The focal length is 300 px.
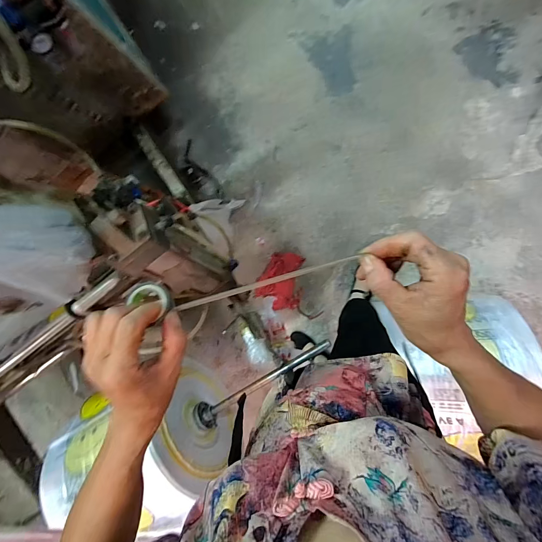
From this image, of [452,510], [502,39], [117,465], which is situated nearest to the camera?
[452,510]

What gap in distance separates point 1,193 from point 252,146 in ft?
3.346

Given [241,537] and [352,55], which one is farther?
[352,55]

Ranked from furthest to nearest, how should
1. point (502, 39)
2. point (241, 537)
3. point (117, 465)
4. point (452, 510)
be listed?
point (502, 39) → point (117, 465) → point (241, 537) → point (452, 510)

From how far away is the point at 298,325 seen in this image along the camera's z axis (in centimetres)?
139.0

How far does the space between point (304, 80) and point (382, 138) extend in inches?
15.67

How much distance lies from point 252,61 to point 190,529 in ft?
4.979

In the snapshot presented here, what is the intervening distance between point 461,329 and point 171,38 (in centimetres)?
166.7

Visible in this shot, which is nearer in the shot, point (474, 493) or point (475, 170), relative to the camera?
point (474, 493)

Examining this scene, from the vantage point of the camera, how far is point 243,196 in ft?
4.456

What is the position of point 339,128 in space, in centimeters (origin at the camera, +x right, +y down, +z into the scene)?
(29.1, -59.0, 128.1)

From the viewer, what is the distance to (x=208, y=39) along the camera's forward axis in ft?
4.413

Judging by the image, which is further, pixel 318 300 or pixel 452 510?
pixel 318 300

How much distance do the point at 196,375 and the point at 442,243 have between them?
1101 millimetres

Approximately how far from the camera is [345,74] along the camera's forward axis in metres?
1.254

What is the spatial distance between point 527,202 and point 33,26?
1638 mm

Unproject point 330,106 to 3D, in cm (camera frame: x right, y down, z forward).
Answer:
(25.4, -67.9, 128.2)

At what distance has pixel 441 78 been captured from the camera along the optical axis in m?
1.206

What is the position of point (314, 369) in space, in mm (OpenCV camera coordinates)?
(85, 192, 574)

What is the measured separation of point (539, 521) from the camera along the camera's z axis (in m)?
0.189

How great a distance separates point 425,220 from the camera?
124.0cm

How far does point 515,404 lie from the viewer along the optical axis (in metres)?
0.280

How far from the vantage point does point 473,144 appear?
1263 mm
